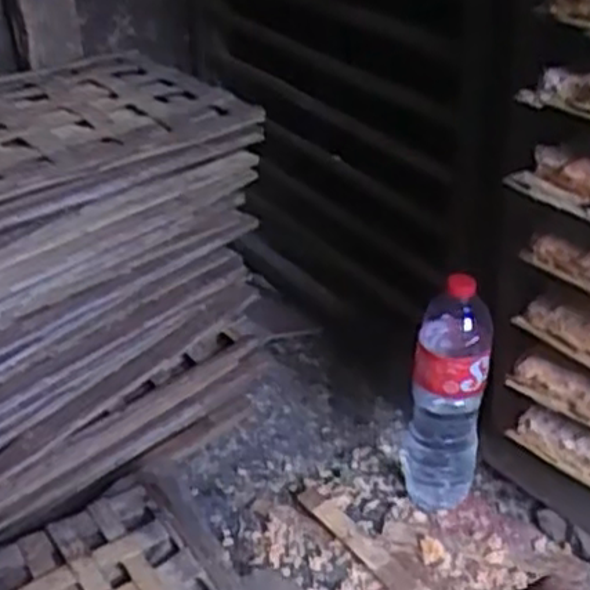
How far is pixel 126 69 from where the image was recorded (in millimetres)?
1376

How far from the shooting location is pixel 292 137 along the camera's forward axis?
1531mm

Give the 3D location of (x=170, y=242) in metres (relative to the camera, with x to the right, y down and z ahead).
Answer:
(-0.162, -0.068, 1.159)

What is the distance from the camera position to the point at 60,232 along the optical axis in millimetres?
1036

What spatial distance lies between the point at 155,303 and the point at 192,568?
14.24 inches

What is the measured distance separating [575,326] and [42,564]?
636mm

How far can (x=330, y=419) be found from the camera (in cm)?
127.0

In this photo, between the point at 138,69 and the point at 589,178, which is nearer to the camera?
the point at 589,178

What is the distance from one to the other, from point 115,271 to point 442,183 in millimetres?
480

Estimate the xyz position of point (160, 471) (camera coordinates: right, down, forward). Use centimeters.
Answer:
(-16.9, 22.3, 111.0)

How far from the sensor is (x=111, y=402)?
114.4 cm

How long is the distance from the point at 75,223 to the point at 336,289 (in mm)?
625

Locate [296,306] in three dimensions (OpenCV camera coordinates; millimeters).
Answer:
(2, 19, 1513)

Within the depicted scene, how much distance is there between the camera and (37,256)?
1.030 metres

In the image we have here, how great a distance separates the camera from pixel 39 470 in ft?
3.572

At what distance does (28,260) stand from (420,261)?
60.0cm

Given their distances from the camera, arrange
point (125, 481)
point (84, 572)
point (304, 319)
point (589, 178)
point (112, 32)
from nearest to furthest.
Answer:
point (589, 178) → point (84, 572) → point (125, 481) → point (304, 319) → point (112, 32)

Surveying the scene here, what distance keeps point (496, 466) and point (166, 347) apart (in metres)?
0.462

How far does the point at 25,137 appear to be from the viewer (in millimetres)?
1153

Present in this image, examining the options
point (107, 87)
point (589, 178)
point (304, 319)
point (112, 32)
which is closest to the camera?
point (589, 178)

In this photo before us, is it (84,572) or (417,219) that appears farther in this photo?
(417,219)

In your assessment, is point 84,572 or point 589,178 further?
point 84,572

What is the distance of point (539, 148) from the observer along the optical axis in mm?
850
